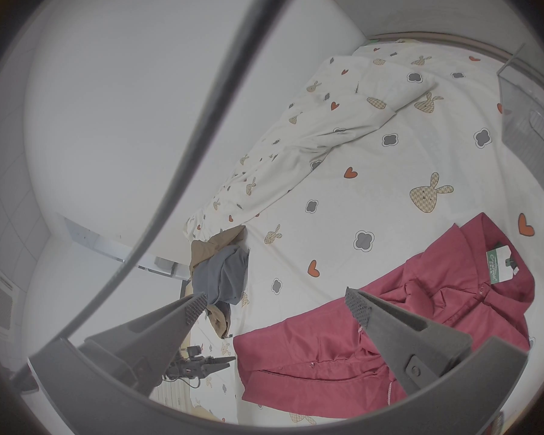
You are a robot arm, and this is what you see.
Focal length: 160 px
Q1. How far away from the viewer does the spot at (285,118) sit (cm)?
A1. 70.1 cm.

Q2. Estimate depth: the spot at (310,99). (Unit: cm)
A2. Looks like 62.5 cm.

Q3. Let me check the distance from the spot at (334,300) to the spot at (310,99). (Unit: cm)
A3. It's about 80.8 cm.

Q4. depth of the spot at (334,300)
(Unit: cm)
A4. About 29.2 cm from the camera.

Q5. ok so the spot at (378,105) and the spot at (211,254), which one is further away from the camera in this shot
A5. It's the spot at (211,254).

Q6. Is the spot at (145,268) at a shallower depth than the spot at (229,243)? Write 1 for yes and 0 for no.
A6. 0

